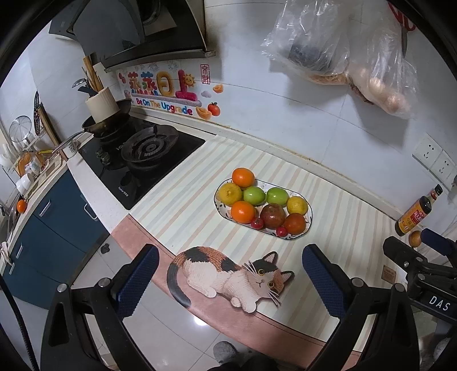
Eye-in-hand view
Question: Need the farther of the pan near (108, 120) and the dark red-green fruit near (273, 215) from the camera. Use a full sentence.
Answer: Comparing the pan near (108, 120) with the dark red-green fruit near (273, 215), the object at greater depth is the pan.

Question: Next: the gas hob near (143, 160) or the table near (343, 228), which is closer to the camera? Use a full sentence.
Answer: In the depth comparison of the gas hob near (143, 160) and the table near (343, 228), the closer one is the table.

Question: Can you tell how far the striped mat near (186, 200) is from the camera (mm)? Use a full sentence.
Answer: From the lens, the striped mat near (186, 200) is about 515mm away.

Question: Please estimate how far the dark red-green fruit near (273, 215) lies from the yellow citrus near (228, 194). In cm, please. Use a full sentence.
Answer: The 3D distance between the dark red-green fruit near (273, 215) and the yellow citrus near (228, 194) comes to 12.3cm.

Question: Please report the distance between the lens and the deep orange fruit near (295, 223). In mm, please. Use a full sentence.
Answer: In camera coordinates, the deep orange fruit near (295, 223) has a depth of 399mm.

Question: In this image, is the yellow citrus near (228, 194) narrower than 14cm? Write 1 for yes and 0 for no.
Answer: 1

